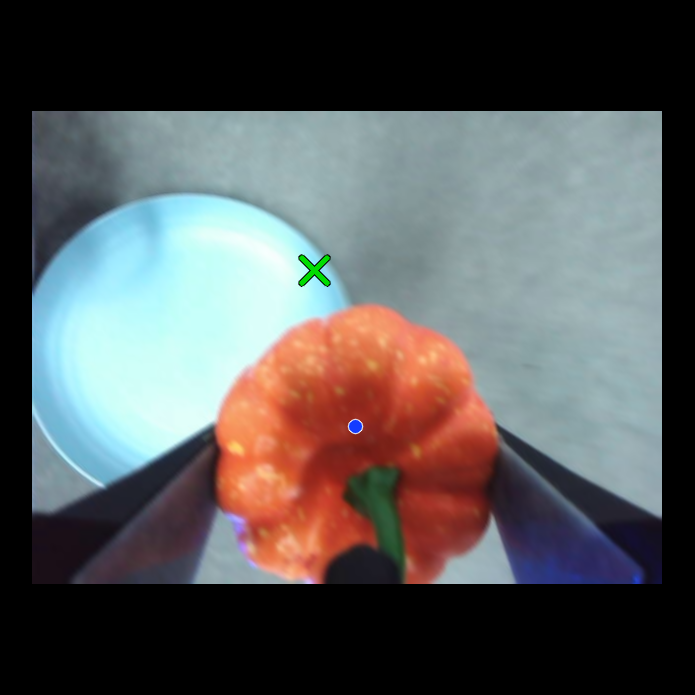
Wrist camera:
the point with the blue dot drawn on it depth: 10.2 centimetres
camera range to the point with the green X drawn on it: 31.6 centimetres
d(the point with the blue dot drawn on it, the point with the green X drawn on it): 22.8 centimetres
